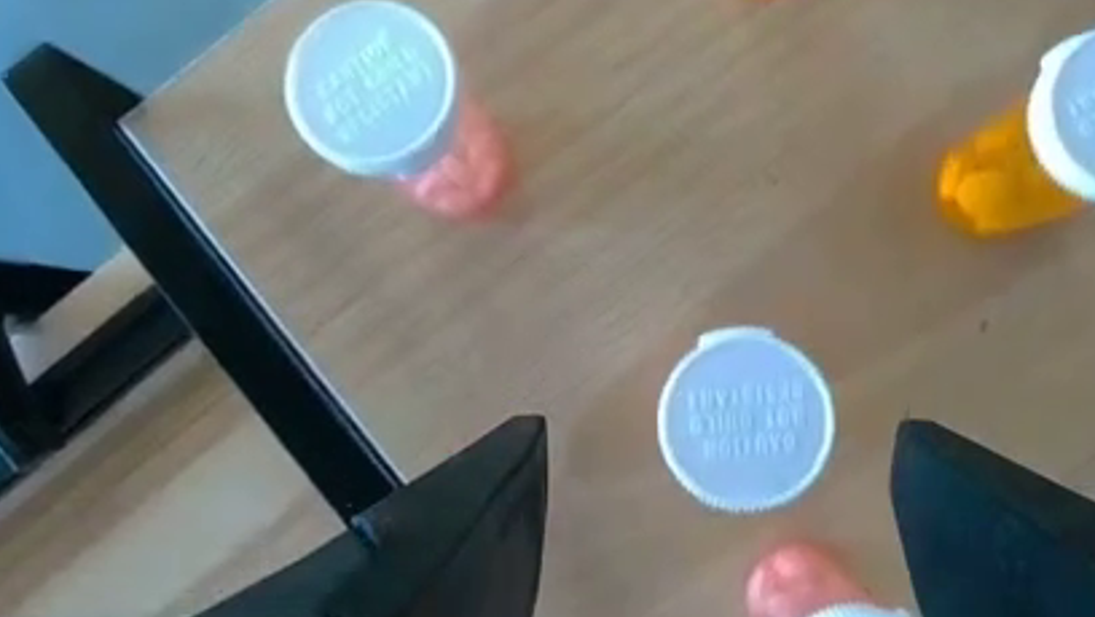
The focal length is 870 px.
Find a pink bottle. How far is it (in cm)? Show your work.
Position in the image: (387, 116)
Edges: (325, 158), (458, 82)
Size in pixels = √((458 − 325)² + (158 − 82)²) = 153 px
True size ≈ 2.3 cm
Depth = focal length × true size / size in pixels = 870 × 2.3 / 153 = 13.1 cm
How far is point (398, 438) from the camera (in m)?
0.187
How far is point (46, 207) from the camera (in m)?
1.171
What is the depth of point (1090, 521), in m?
0.077
